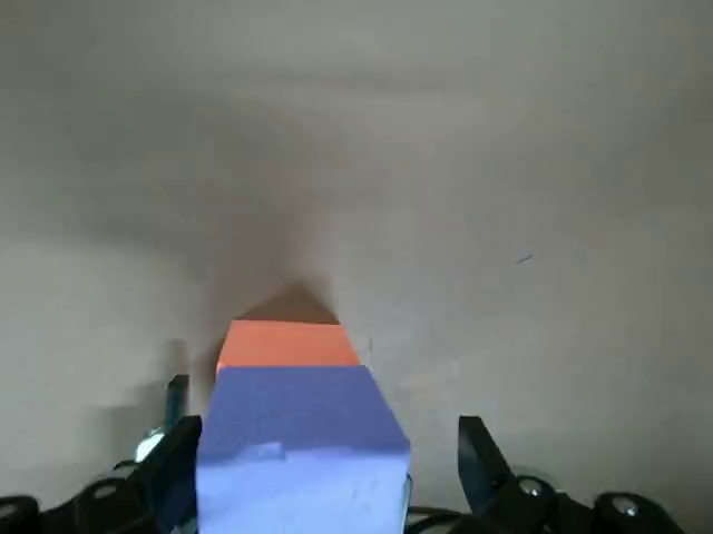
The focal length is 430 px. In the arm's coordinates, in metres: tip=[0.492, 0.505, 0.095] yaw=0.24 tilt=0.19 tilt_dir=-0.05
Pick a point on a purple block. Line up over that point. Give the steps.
Purple block: pixel (302, 422)
Going straight down, the gripper lands at: (334, 419)
Gap right in the image ≈ -0.013 m
Gap up in the image ≈ 0.018 m
Image right, in the arm's axes = (cos(yaw), sin(yaw)) = (cos(0.24), sin(0.24)) = (0.971, 0.238)
Image up, in the arm's axes = (-sin(yaw), cos(yaw)) = (-0.238, 0.971)
Move = gap right × image right + gap up × image up = -0.013 × (0.971, 0.238) + 0.018 × (-0.238, 0.971) = (-0.017, 0.014) m
New position = tip + move = (0.492, 0.505) + (-0.017, 0.014) = (0.475, 0.519) m
Length of the move = √((-0.017)² + 0.014²) = 0.022 m
Lined up already (within 0.02 m)? 0.022 ≥ 0.02, so no
